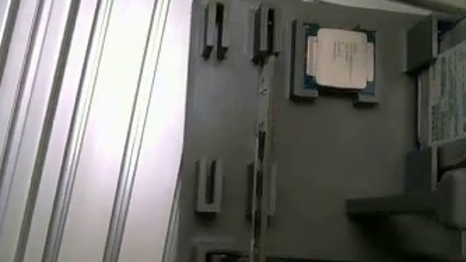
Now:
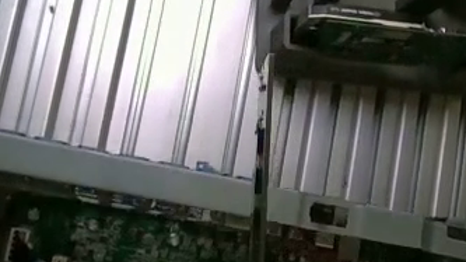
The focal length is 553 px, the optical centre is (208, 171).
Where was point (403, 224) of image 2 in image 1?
out of view
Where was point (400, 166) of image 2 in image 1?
out of view
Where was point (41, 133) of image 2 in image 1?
out of view
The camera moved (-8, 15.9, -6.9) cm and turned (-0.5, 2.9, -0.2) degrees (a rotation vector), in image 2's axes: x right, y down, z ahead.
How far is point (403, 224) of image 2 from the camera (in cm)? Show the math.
In image 1: out of view, so can't triangulate
Estimated depth: about 27.3 cm
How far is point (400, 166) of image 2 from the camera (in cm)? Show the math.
In image 1: out of view, so can't triangulate
Estimated depth: about 46.0 cm
